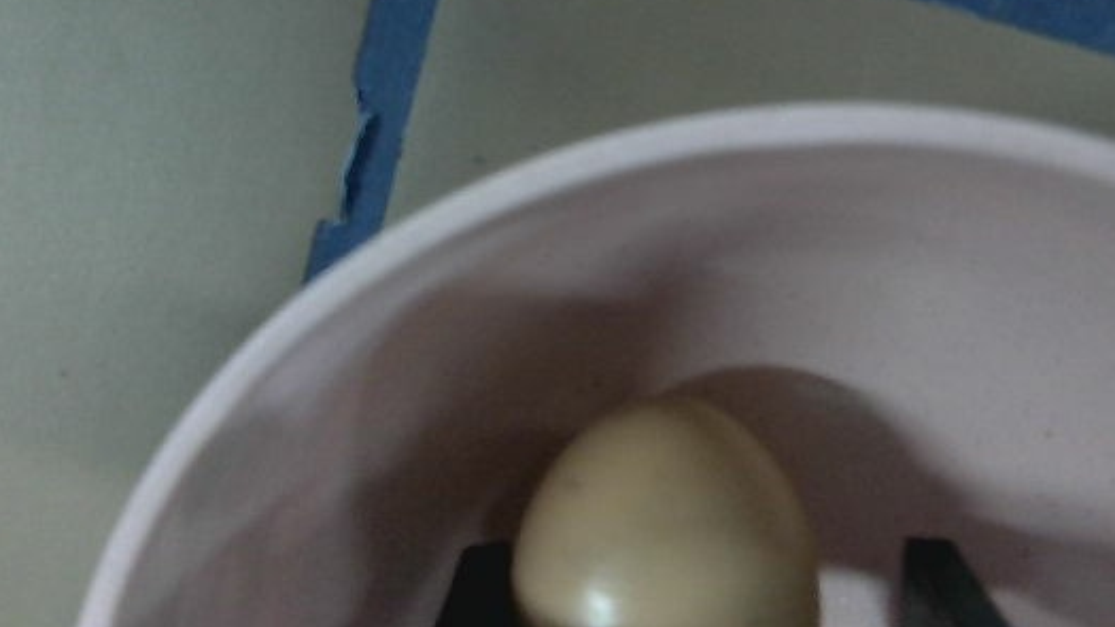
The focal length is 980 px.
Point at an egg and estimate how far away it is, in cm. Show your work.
Location: (667, 600)
Endpoints: (512, 573), (816, 573)
Size in the image = 816 - 512 = 304 px
Real size ~ 4.0 cm
Depth = focal length * real size / size in the image = 980 * 4.0 / 304 = 12.9 cm
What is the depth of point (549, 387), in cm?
14.9
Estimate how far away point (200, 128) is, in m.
0.151
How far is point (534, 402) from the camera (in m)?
0.150
